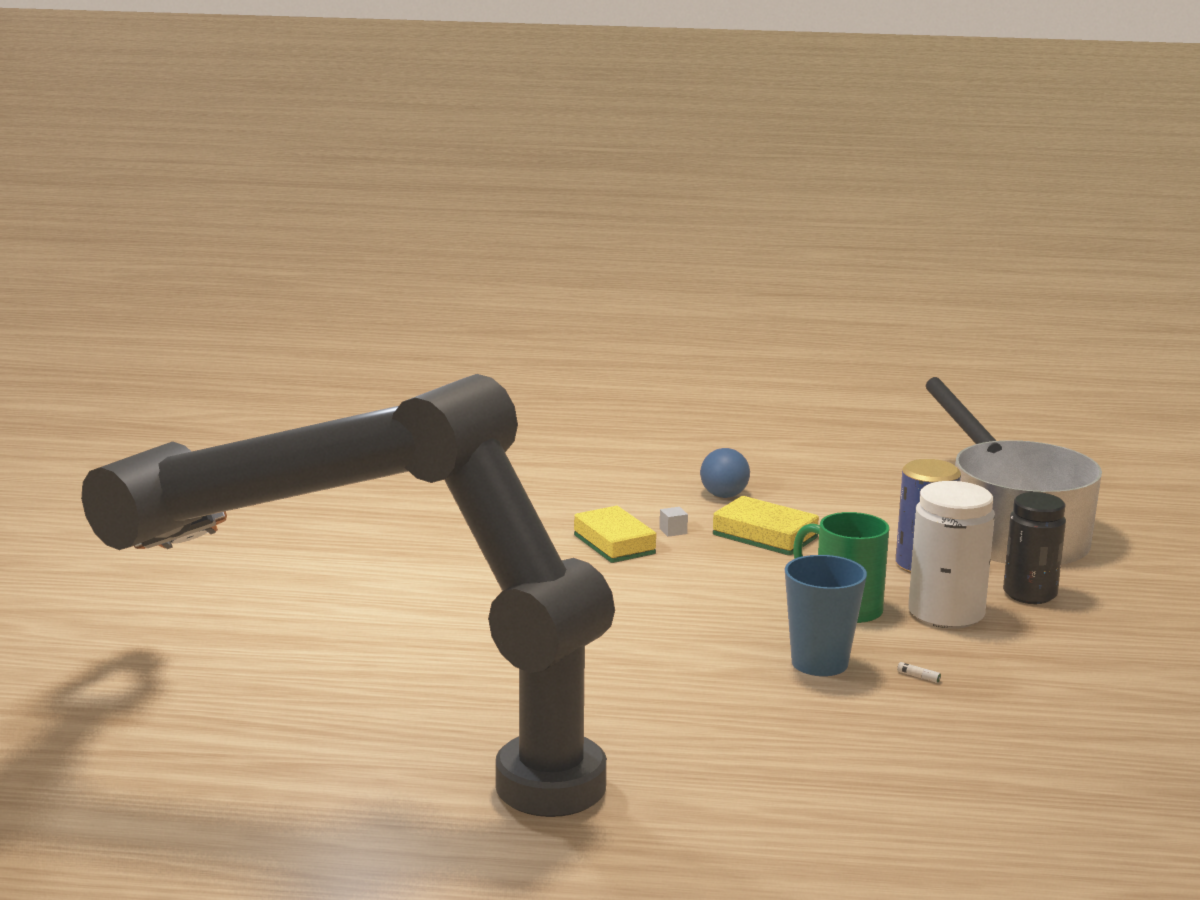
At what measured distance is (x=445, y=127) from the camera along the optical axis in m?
4.620

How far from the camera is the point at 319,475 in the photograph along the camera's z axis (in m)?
1.613

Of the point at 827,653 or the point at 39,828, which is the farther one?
the point at 827,653

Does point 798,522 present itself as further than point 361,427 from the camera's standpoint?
Yes

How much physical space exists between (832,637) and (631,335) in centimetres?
119.6

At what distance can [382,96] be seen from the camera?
502.1 centimetres

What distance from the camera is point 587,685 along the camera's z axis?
73.44 inches

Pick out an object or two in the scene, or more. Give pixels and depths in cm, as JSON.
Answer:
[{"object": "cube", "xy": [673, 521], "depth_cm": 221.8}, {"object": "sponge", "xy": [614, 534], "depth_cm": 215.5}]

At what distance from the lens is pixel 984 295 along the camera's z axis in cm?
324.5

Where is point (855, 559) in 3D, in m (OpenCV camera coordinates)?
(0.274, 0.117, 1.982)

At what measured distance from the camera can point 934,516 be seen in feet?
6.442

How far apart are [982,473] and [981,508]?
336mm

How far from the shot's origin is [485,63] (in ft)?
18.302

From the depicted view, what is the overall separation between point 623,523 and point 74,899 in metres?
0.864

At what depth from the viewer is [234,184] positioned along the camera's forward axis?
398.2cm

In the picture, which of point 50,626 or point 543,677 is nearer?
point 543,677

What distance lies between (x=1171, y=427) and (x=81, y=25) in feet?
15.154

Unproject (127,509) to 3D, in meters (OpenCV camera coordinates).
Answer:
(-0.411, 0.052, 1.611)
